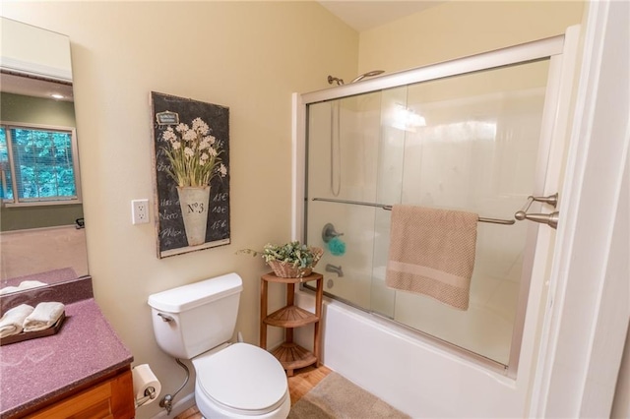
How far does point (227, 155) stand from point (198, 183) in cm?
25

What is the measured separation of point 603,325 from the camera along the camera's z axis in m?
0.32

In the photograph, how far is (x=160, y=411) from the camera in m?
1.51

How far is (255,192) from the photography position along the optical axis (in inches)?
72.1

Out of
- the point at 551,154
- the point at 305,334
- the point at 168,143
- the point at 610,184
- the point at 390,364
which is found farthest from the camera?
the point at 305,334

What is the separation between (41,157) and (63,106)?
22 cm

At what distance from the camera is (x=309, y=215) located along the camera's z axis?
7.18 feet

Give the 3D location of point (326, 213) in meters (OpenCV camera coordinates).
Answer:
(0.09, 0.04, 2.28)

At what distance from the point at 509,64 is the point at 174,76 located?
5.17ft

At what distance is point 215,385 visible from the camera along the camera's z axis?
4.02 ft

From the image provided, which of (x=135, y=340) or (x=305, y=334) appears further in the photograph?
(x=305, y=334)

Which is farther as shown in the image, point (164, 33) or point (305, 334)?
point (305, 334)

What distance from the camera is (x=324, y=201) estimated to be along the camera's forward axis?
226cm

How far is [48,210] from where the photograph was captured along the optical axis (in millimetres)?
1106

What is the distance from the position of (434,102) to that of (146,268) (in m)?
2.09

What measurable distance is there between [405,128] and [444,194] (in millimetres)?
564

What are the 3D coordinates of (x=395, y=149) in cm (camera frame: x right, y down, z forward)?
(61, -46, 212)

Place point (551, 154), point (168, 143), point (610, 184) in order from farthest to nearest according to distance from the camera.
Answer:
point (168, 143) > point (551, 154) > point (610, 184)

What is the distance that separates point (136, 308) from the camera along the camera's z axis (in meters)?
1.37

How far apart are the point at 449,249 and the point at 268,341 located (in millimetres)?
1427

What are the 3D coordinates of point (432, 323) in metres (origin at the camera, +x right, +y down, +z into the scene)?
(0.77, 0.74, 1.82)

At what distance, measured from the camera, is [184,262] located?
1523 millimetres

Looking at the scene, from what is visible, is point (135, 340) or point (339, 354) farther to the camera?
point (339, 354)
